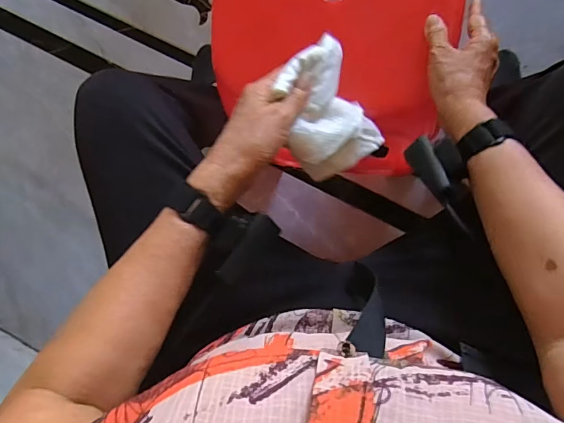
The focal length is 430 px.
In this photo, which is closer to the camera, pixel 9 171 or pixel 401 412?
pixel 401 412

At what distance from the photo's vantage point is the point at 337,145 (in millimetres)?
431

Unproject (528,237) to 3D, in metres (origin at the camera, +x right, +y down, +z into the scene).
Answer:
(0.195, 0.020, 0.344)

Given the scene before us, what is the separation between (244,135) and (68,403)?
9.62 inches

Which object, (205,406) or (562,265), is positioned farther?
(562,265)

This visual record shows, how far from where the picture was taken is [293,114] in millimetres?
400

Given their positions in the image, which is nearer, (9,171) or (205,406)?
(205,406)

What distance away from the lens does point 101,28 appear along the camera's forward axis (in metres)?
1.064

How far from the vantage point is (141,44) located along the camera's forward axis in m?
1.063

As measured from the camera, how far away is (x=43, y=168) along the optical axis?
113.3 cm

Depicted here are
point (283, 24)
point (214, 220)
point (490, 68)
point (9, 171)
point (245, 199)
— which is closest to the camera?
point (214, 220)

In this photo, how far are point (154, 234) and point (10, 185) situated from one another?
0.983 metres

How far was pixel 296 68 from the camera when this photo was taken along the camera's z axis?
0.414 meters

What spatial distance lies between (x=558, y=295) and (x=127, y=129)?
42.8 cm

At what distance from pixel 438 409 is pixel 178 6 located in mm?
1053

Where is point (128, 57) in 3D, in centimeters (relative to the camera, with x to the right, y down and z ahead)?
(-37.5, -37.6, 106.1)

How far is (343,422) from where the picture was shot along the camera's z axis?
0.653 ft

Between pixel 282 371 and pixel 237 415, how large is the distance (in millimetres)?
45

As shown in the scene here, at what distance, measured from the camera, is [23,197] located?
1.135 metres

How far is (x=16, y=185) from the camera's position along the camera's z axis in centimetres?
113.9

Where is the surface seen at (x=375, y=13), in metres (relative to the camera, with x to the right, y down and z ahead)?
(0.110, -0.233, 0.511)

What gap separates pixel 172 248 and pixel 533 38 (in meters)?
0.874

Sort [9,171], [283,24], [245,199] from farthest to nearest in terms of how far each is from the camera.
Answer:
[9,171] → [245,199] → [283,24]
